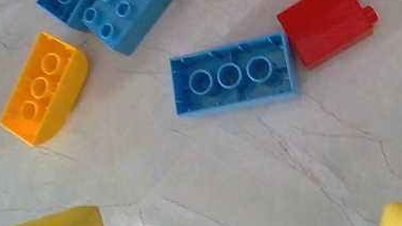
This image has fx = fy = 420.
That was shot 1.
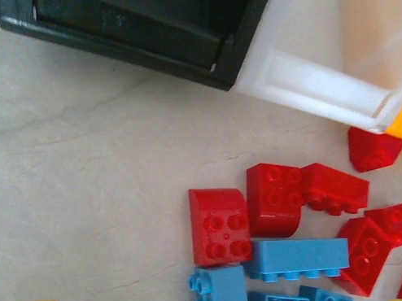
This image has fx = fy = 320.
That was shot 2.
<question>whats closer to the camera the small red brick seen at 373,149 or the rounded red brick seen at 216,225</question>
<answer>rounded red brick</answer>
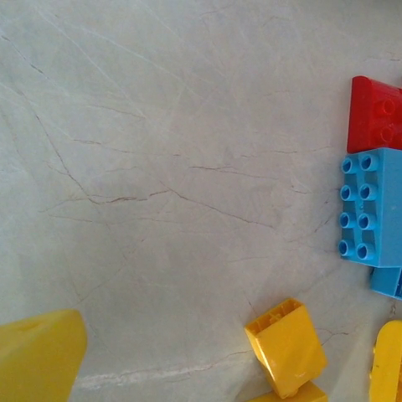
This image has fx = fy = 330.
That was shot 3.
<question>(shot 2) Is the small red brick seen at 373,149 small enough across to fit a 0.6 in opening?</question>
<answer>No</answer>
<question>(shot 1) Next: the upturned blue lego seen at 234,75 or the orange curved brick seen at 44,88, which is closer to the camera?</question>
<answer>upturned blue lego</answer>
